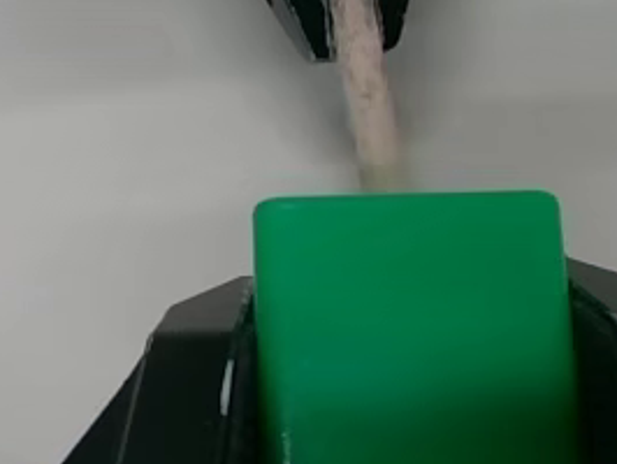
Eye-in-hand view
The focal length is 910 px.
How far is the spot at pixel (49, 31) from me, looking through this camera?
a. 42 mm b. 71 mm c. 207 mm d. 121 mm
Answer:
d
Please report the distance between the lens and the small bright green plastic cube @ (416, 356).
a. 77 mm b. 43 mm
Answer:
a
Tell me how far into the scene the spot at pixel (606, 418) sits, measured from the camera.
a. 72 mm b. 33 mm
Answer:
a
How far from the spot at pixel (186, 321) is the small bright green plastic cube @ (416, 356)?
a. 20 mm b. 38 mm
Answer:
a
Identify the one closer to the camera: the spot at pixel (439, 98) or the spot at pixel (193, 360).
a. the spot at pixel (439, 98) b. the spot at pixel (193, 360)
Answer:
b
